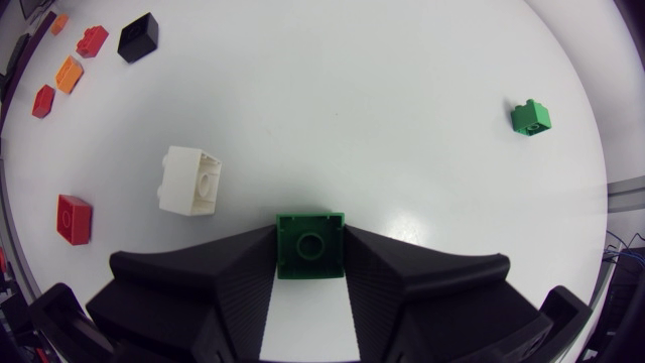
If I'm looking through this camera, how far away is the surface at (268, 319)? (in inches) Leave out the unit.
4.5

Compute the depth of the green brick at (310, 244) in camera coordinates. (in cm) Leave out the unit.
10.9

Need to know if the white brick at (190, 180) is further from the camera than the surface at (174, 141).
No

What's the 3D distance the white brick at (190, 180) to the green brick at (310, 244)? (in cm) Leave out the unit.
6.5

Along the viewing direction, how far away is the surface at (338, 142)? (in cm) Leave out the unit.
13.3

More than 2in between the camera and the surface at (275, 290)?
Yes

